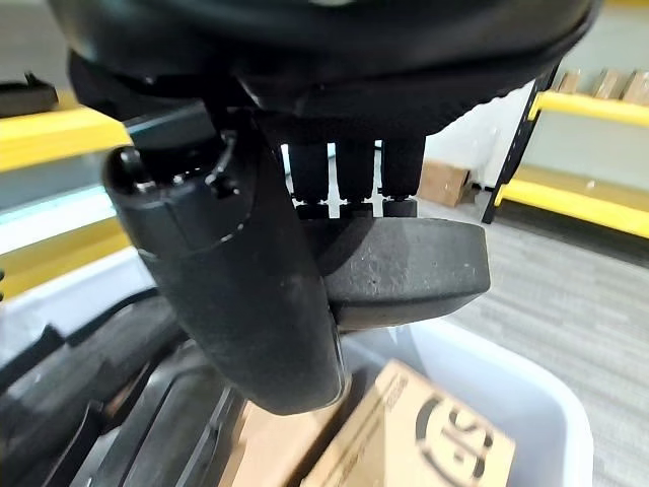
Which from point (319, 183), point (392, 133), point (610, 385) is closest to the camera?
point (392, 133)

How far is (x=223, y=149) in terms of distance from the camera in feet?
0.19

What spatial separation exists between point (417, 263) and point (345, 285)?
25mm

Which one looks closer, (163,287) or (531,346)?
(163,287)

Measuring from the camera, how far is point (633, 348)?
0.95 meters

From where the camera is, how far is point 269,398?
0.09 m

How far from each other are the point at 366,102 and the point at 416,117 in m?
0.02

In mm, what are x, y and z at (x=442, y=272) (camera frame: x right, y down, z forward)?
(37, 6, 97)

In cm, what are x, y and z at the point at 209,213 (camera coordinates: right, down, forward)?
(-2.1, -0.7, 5.6)

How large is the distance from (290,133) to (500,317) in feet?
3.77

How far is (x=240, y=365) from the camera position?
7.7 cm

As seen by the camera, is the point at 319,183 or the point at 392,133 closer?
the point at 392,133

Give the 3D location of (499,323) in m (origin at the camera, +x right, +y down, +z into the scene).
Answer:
(0.574, 0.233, 1.007)

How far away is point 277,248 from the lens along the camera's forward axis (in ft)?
0.22

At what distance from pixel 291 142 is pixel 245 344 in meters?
0.05

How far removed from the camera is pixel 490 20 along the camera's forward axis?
0.04m

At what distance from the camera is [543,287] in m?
1.15

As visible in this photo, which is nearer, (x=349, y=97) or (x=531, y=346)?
(x=349, y=97)

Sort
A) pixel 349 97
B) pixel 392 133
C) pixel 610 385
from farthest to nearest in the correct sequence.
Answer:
pixel 610 385, pixel 392 133, pixel 349 97

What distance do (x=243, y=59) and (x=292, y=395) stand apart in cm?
7.9

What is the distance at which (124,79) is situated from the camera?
50 millimetres

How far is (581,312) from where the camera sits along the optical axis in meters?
1.07

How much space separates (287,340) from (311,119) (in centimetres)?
5.3
